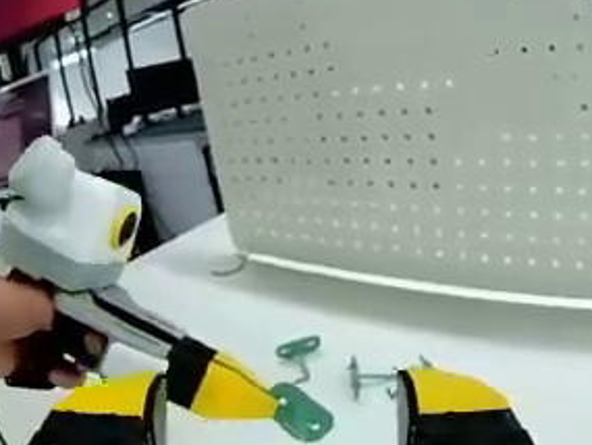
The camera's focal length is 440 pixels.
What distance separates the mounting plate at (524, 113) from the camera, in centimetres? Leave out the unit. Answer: 34.9
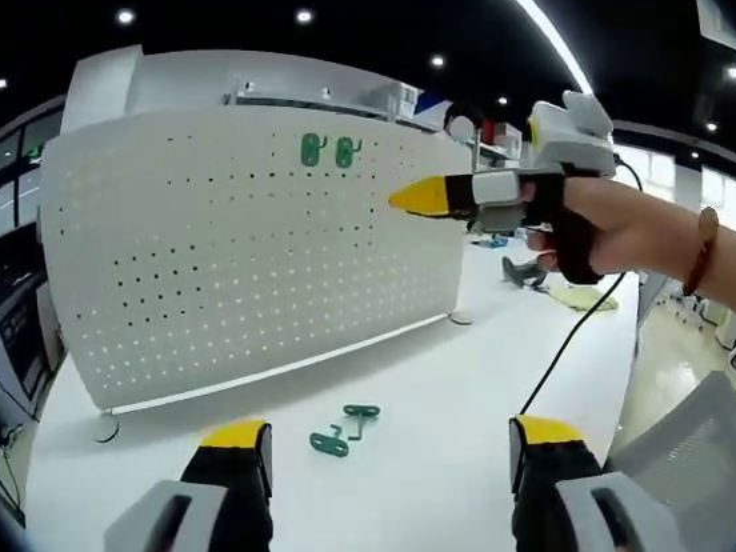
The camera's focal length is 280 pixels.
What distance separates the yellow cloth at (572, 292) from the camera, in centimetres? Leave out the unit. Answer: 75.2
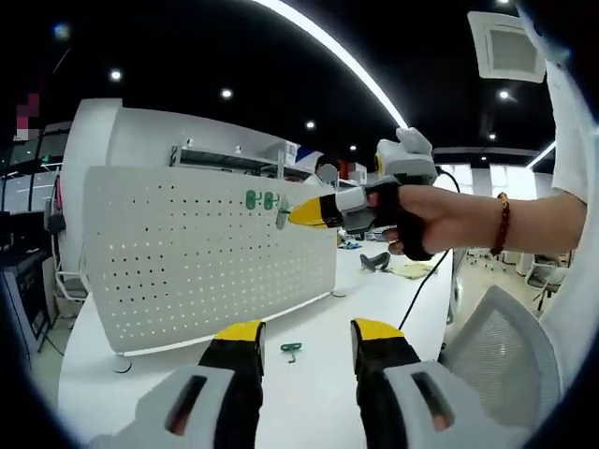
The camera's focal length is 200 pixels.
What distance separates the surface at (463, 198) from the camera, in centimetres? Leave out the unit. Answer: 14.7
